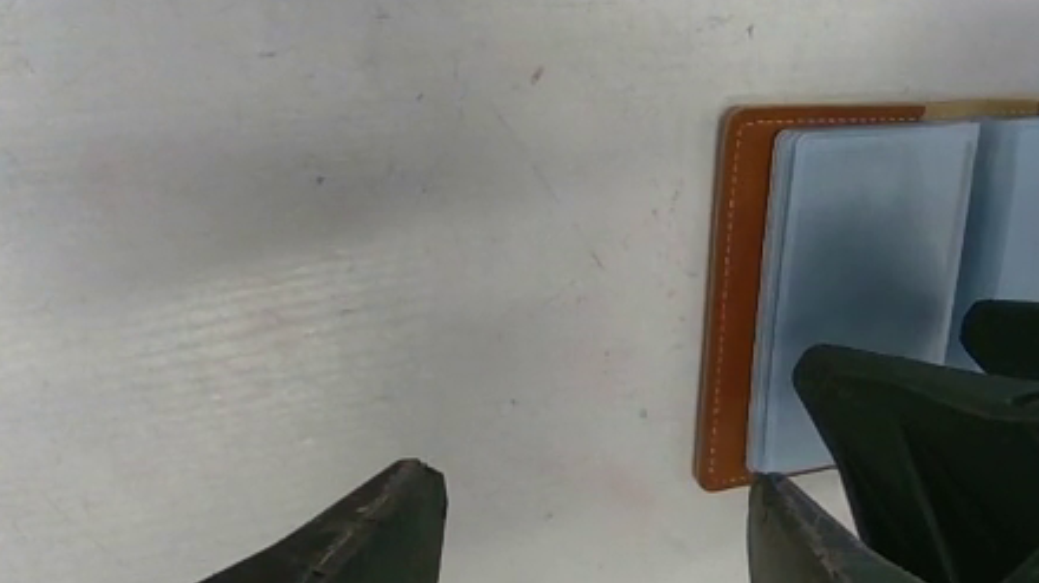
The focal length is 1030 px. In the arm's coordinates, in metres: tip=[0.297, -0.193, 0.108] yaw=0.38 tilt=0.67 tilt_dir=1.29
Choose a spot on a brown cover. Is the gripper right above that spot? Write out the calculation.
Brown cover: pixel (752, 123)
Going straight down, the gripper lands at: (415, 303)
Error right in the picture ≈ 0.084 m
Error up in the picture ≈ 0.036 m
Picture right, in the arm's axes = (cos(yaw), sin(yaw)) = (cos(0.38), sin(0.38)) = (0.929, 0.371)
Picture up, in the arm's axes = (-sin(yaw), cos(yaw)) = (-0.371, 0.929)
Move = error right × picture right + error up × picture up = 0.084 × (0.929, 0.371) + 0.036 × (-0.371, 0.929) = (0.065, 0.065) m
New position = tip + move = (0.297, -0.193) + (0.065, 0.065) = (0.362, -0.128) m
Distance to move = √(0.065² + 0.065²) = 0.092 m
Lined up (within 0.02 m)? 0.092 ≥ 0.02, so no
